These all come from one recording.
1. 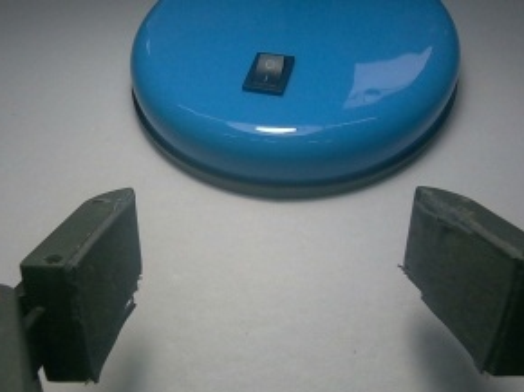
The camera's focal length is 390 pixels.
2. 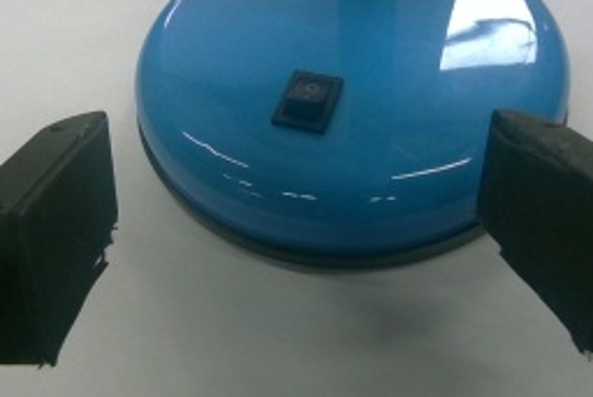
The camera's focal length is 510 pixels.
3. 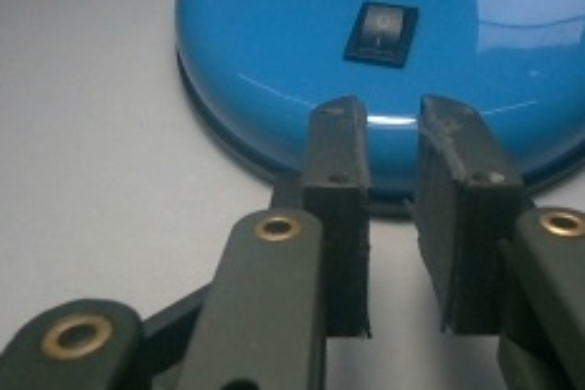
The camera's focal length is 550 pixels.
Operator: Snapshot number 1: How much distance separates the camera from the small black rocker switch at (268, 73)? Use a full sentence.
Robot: The small black rocker switch at (268, 73) appears at a camera distance of 145mm.
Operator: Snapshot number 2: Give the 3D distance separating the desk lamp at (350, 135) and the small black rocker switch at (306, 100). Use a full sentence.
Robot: The Euclidean distance from the desk lamp at (350, 135) to the small black rocker switch at (306, 100) measures 16mm.
